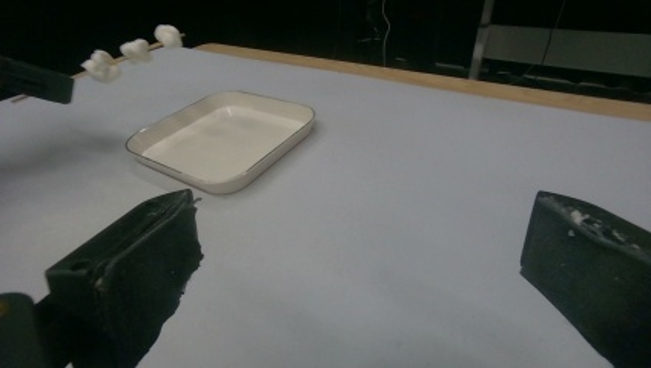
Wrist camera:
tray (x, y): (x=231, y=184)
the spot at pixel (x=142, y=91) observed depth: 48.0 cm
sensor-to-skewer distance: 29.2 cm
